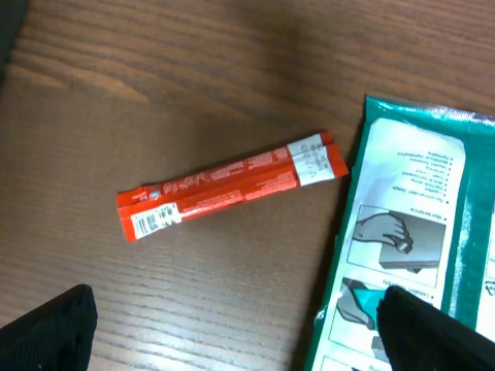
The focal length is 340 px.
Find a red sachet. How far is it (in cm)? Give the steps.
Location: (232, 186)
Edges: (120, 218), (338, 150)
Size in pixels = √((338 − 120)² + (218 − 150)²) = 228 px
True size ≈ 15.8 cm
Depth = focal length × true size ÷ size in pixels = 340 × 15.8 ÷ 228 = 23.6 cm
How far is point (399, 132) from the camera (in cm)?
22.2
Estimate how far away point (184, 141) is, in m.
0.239
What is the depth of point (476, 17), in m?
0.254
